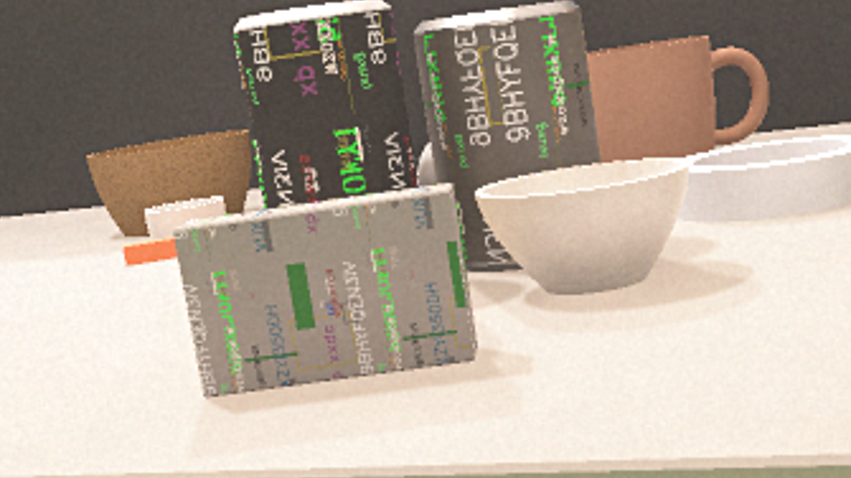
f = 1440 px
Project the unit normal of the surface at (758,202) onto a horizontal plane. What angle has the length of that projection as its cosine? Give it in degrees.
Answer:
0°.
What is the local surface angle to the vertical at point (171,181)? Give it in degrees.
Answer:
11°.
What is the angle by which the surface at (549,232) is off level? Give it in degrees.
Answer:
66°.
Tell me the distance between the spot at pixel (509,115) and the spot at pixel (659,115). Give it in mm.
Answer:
225 millimeters.
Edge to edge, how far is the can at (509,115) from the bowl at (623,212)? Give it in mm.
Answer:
12 millimeters.
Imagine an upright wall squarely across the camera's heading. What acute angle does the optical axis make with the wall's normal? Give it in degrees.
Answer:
8°.
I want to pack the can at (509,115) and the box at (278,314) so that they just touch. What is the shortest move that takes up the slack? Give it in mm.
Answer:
136 millimeters.
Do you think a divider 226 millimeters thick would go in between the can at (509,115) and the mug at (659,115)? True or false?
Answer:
False.
